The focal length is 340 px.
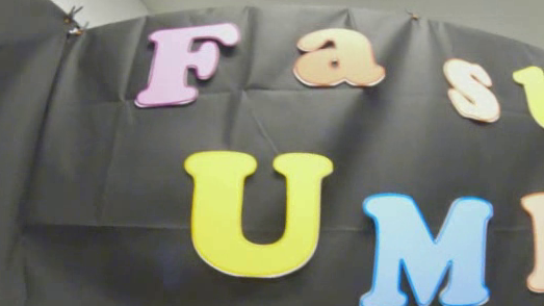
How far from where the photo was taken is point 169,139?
85.4cm

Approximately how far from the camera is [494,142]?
31.08 inches

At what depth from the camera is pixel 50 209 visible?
2.538ft

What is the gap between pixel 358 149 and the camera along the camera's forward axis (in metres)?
0.82

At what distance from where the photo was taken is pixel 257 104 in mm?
890

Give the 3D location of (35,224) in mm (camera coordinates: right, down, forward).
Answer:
(-673, 189, 754)

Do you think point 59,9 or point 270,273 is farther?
point 59,9

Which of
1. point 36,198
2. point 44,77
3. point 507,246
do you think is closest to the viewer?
point 507,246

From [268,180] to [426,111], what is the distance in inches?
19.00

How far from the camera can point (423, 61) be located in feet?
2.96

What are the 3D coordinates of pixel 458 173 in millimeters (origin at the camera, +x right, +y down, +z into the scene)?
(485, 32, 773)

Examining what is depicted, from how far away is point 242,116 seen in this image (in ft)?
2.88

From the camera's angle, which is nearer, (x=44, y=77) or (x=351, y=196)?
(x=351, y=196)

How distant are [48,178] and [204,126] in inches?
19.36

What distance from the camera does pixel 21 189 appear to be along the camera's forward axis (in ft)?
2.48

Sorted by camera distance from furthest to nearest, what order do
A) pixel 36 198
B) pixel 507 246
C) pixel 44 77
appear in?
pixel 44 77 > pixel 36 198 > pixel 507 246

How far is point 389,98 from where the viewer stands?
0.86 metres

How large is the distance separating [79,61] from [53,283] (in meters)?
0.83

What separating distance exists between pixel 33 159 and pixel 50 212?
20.8cm

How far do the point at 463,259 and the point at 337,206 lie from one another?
36.5cm

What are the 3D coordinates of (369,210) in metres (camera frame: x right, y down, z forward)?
(0.234, 0.148, 0.755)

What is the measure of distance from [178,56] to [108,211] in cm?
56.7
